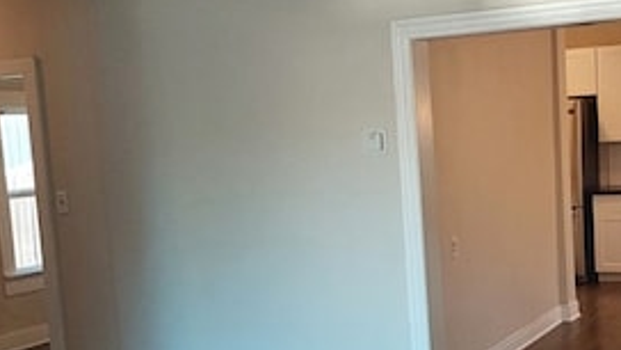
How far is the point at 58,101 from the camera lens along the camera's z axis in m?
5.30

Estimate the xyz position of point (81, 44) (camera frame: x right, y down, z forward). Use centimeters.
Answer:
(-111, -63, 519)

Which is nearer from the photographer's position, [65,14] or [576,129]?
[65,14]

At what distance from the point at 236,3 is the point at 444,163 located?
5.37ft

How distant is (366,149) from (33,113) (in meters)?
1.87

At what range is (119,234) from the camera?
204 inches

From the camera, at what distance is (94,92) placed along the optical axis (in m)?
5.17

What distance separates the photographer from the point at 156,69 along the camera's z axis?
4.99 meters

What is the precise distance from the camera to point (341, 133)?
4509mm

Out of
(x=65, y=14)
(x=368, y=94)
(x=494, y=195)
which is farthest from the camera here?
(x=494, y=195)

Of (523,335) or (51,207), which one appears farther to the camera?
(523,335)

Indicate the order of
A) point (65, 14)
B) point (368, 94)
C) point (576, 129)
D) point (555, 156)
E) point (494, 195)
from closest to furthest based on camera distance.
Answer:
point (368, 94) < point (65, 14) < point (494, 195) < point (555, 156) < point (576, 129)

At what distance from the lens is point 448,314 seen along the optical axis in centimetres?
573

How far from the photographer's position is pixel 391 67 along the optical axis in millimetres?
4360

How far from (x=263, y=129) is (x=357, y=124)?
0.49 m

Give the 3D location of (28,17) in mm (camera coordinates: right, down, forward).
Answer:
(-1390, -777, 5349)

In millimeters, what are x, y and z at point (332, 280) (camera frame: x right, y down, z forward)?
(101, 482, 4601)

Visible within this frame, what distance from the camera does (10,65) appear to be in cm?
540

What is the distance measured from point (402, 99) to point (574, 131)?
555cm

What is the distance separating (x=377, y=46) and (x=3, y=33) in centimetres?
212

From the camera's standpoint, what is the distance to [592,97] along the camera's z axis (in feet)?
31.0

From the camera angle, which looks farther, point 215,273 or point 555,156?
point 555,156

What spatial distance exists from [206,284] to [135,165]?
681mm
